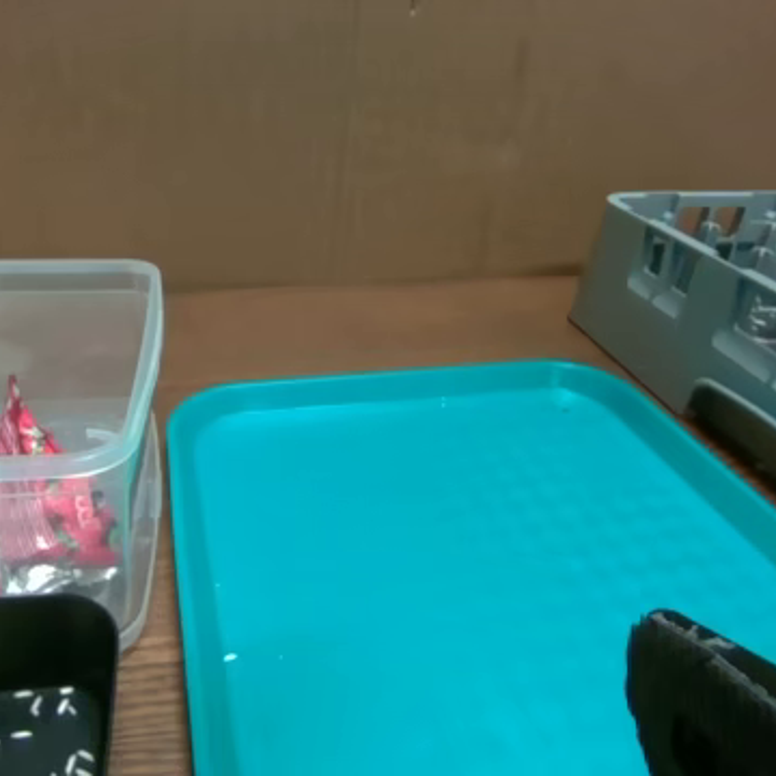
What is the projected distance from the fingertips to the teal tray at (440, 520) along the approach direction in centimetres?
22.5
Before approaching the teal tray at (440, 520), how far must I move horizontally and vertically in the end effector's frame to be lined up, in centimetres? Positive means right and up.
[7.4, -14.7]
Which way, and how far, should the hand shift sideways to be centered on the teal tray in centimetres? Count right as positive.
7.4
